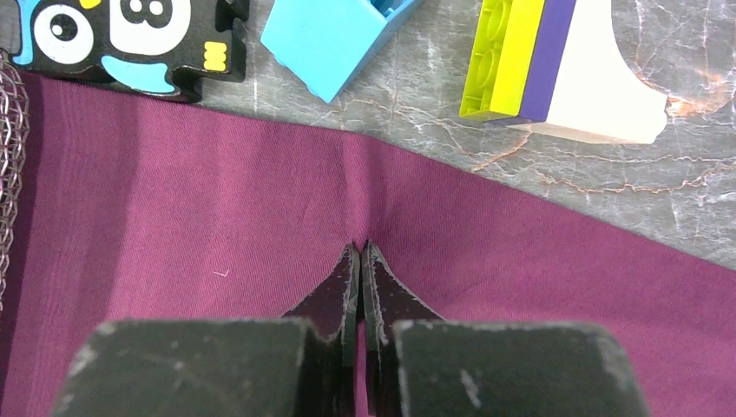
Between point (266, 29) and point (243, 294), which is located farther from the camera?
point (243, 294)

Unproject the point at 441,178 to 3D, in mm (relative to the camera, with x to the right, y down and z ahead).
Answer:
(30, -13, 151)

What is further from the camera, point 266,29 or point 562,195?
point 562,195

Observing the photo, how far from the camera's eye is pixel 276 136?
0.472 ft

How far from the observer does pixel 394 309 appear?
0.272ft

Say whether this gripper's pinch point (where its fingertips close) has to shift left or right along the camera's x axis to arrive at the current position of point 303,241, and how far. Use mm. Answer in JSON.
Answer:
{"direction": "left", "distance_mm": 24}

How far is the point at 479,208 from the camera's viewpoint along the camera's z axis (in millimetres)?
154

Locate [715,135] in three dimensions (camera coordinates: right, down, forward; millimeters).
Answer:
(146, -31, 156)

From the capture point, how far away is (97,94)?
0.136 meters

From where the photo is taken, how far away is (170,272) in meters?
0.151

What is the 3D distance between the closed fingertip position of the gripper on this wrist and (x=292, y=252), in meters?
0.029

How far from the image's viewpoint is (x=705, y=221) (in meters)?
0.162

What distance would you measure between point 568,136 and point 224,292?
149 millimetres

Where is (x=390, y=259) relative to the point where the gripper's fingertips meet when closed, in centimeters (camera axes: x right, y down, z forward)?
(1.2, 0.4, 0.7)

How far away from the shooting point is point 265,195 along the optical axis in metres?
0.148

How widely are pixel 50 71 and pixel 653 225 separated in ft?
0.780

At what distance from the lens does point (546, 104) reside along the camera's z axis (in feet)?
0.384

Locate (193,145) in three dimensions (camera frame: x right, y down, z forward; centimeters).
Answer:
(-6.6, -2.5, 14.3)

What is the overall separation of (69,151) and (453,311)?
0.166m

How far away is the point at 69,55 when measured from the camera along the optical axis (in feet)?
0.396

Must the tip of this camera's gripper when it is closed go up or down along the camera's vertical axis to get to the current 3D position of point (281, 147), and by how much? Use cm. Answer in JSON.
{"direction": "up", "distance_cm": 4.1}

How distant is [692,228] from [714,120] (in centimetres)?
4.6

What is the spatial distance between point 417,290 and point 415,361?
0.131 metres

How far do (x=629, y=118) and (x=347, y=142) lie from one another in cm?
9.6

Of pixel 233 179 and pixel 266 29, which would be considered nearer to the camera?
pixel 266 29
